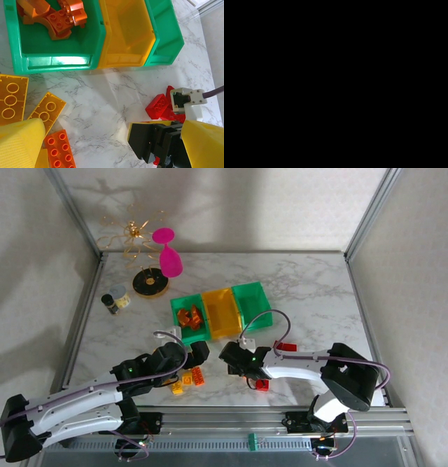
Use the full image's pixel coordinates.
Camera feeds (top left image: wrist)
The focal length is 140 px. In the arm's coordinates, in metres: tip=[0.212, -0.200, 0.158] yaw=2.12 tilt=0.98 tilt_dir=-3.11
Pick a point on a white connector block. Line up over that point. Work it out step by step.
White connector block: at (189, 99)
Where the gripper would land: (57, 124)
Offset right in the image ≈ 0.146 m
Offset up in the image ≈ 0.036 m
Image right, in the arm's axes = (cos(yaw), sin(yaw)) = (cos(2.12), sin(2.12)) = (-0.522, 0.853)
Image up, in the arm's axes = (-sin(yaw), cos(yaw)) = (-0.853, -0.522)
Move = offset right × image right + offset up × image up = 0.146 × (-0.522, 0.853) + 0.036 × (-0.853, -0.522) = (-0.107, 0.106) m
Target = tip + move = (0.212, -0.200) + (-0.107, 0.106) = (0.105, -0.094) m
Length of the move = √((-0.107)² + 0.106²) = 0.151 m
Lined up to begin with (within 0.02 m)? 0.151 ≥ 0.02, so no
